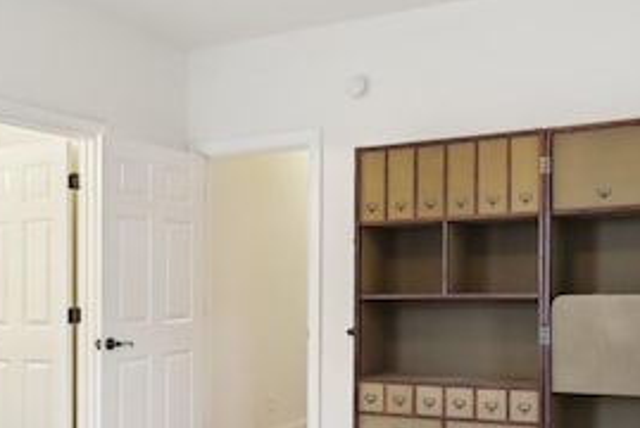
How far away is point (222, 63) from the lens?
4.89 metres

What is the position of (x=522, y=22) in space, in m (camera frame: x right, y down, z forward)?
(1.07, -1.00, 3.82)

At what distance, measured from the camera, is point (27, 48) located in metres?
3.98

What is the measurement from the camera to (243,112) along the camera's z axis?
4.77 metres

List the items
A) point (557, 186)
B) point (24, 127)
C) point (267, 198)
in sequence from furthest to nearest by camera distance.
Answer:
1. point (267, 198)
2. point (24, 127)
3. point (557, 186)

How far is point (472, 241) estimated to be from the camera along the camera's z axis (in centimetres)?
371

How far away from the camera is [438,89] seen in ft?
13.3

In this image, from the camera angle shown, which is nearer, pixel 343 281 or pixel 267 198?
pixel 343 281

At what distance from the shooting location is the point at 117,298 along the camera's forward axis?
164 inches

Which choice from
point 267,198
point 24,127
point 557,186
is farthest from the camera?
point 267,198

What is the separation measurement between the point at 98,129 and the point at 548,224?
2.52m

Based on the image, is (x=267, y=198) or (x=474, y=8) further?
(x=267, y=198)

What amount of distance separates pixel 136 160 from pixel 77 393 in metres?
1.35

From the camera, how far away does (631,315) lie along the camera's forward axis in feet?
9.64

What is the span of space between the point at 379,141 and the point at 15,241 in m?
2.15

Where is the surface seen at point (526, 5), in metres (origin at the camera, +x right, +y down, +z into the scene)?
(1.09, -1.08, 3.82)

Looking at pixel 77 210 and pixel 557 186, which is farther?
pixel 77 210

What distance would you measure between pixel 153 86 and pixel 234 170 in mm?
821

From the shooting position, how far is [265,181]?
5607 millimetres

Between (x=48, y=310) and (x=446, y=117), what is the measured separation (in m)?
2.45

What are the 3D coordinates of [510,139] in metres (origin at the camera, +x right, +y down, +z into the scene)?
(0.90, -0.35, 3.36)

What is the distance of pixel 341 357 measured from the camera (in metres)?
4.24

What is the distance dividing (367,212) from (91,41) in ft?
6.06
